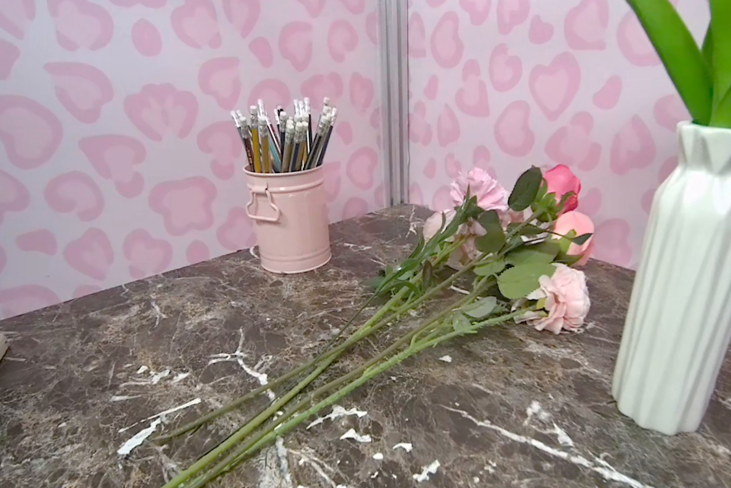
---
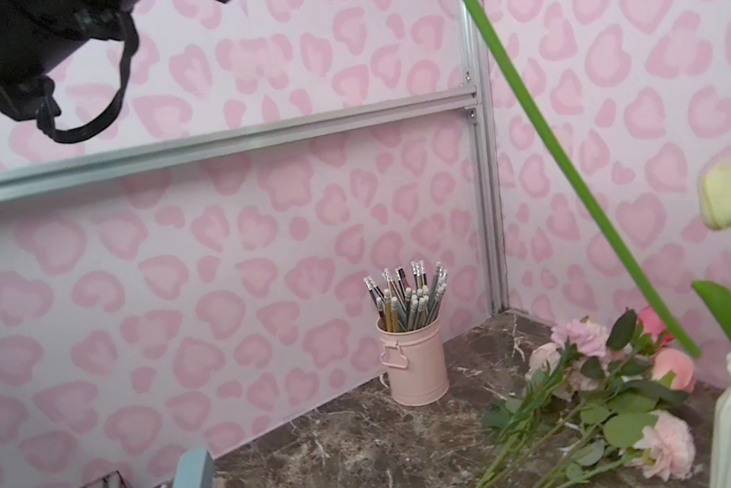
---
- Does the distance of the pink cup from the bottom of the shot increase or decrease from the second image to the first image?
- increase
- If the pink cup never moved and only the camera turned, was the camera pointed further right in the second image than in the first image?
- no
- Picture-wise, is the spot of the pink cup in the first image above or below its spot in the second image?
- above
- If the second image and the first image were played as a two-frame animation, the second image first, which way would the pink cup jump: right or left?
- left
